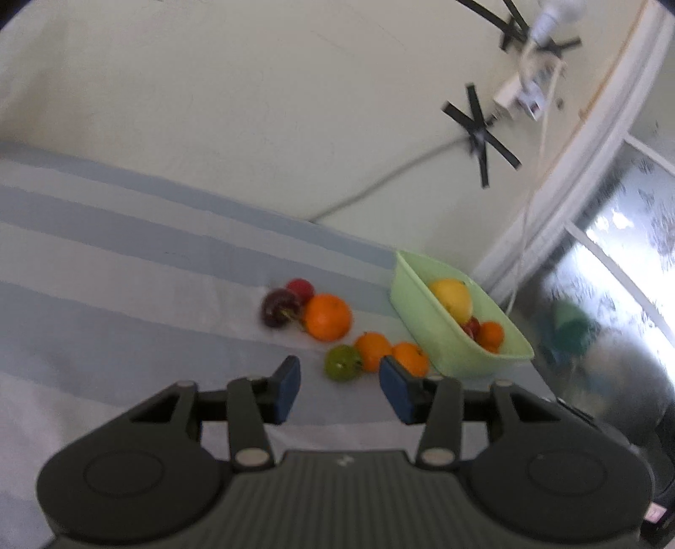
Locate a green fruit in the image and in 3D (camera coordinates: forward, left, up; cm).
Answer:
(343, 363), at (20.4, 0.1, -4.9)

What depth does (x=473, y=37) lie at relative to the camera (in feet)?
1.028

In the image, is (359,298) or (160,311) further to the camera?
(359,298)

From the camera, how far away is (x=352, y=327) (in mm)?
279

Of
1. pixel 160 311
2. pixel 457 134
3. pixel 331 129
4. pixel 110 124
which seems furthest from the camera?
pixel 457 134

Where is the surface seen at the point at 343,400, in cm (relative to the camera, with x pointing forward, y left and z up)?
(20.4, 0.1, -7.5)

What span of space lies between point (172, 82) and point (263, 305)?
278 mm

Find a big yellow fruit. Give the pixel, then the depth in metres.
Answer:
(452, 298), 0.332 metres

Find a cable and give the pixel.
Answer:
(379, 185)

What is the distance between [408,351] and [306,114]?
298 mm

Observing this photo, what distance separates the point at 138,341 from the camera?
5.89 inches

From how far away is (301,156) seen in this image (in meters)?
0.379

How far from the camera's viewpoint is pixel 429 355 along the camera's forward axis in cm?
30.2

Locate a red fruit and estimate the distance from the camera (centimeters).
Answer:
(301,288), 24.7 centimeters

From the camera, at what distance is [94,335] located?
0.435ft

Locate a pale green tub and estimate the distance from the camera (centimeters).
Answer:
(421, 309), 30.8 centimeters

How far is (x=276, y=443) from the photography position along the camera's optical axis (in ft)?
0.502

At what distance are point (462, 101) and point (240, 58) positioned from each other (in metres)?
0.318

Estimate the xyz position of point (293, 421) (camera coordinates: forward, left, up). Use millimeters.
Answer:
(170, 30, -76)

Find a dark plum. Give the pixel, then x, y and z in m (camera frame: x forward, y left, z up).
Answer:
[279, 307], at (0.216, 0.046, -0.012)

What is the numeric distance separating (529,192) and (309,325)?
598 mm

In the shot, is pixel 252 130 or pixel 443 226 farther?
pixel 443 226

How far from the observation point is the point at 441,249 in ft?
1.958
